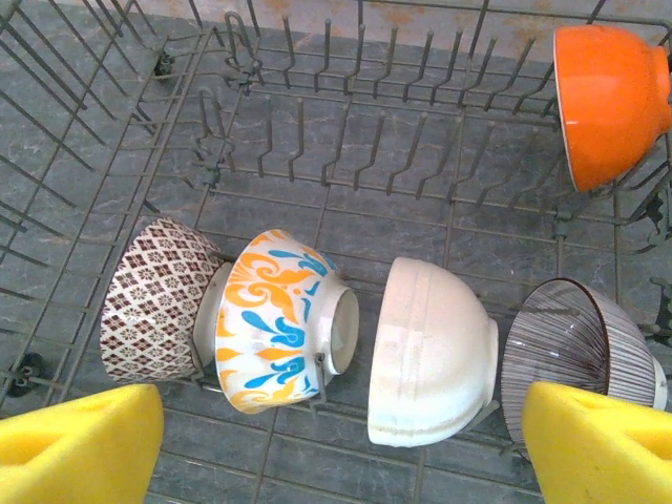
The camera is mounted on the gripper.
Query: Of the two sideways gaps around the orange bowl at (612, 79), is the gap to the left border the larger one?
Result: yes
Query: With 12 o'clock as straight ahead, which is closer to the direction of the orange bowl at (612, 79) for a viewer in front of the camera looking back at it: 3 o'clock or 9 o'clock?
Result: 9 o'clock
